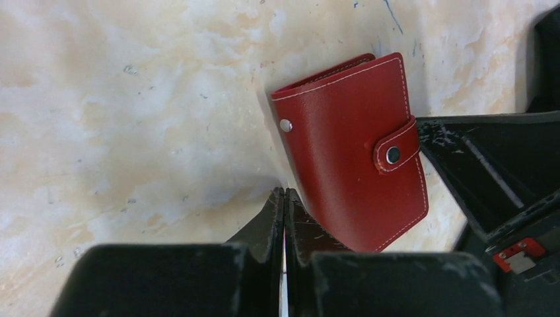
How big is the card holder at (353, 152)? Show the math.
Actual size: about 11.1 cm
Edge pixels: (332, 66), (391, 242)
Size in the image = sqrt((391 - 332)^2 + (242 - 66)^2) = 186 px
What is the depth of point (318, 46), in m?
0.153
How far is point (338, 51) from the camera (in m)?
0.159
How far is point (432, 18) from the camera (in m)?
0.187
